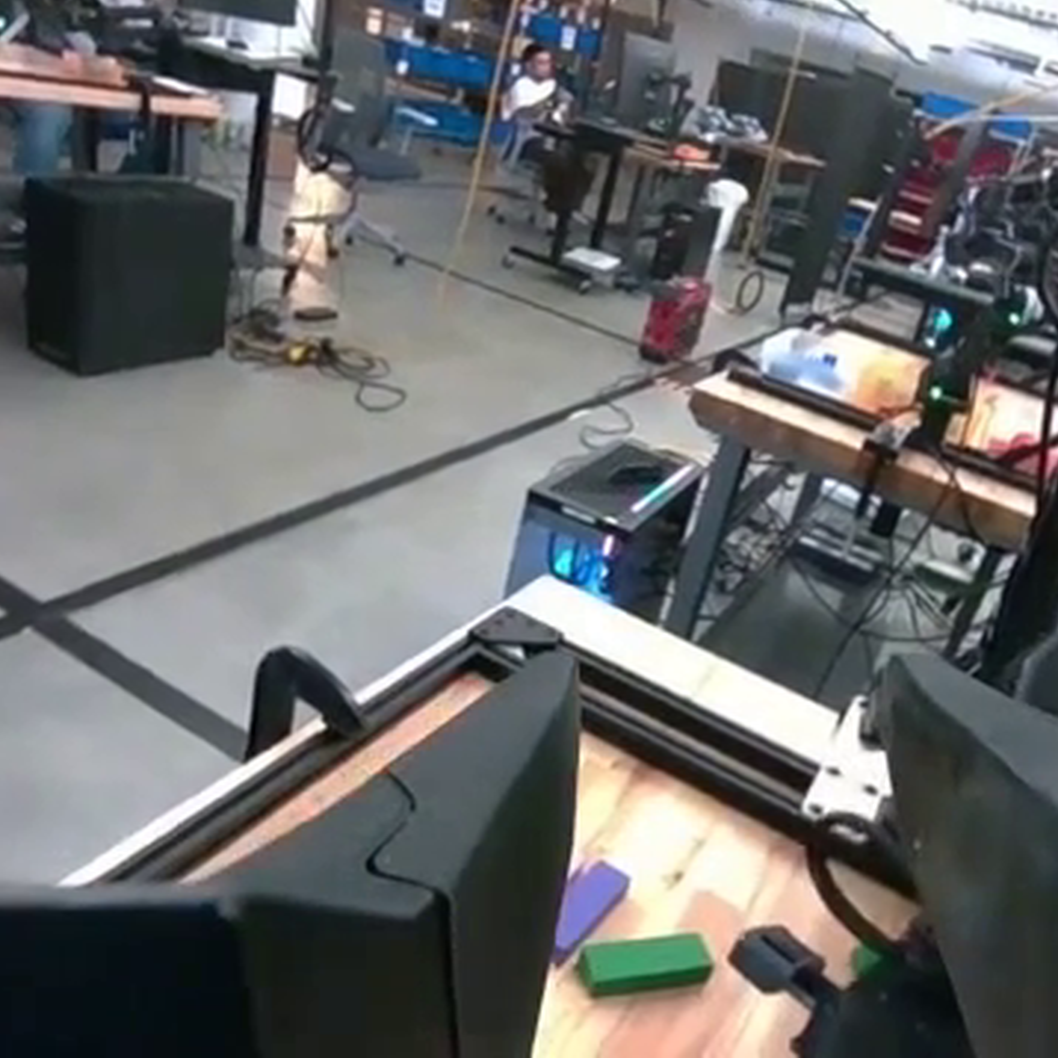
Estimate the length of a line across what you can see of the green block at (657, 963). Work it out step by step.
Actual span ≈ 7.7 cm
Edge pixels: (580, 972), (709, 958)
Span in pixels = sqrt((709 - 580)^2 + (972 - 958)^2) = 130 px
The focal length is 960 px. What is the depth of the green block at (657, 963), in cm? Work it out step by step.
Depth = focal length * actual span / span in pixels = 960 * 7.7 / 130 = 56.9 cm
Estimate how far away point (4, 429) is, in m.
2.709
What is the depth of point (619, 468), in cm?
215.5
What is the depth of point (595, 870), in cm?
60.0
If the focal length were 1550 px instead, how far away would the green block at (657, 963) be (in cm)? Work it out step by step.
Depth = focal length * actual span / span in pixels = 1550 * 7.7 / 130 = 91.8 cm
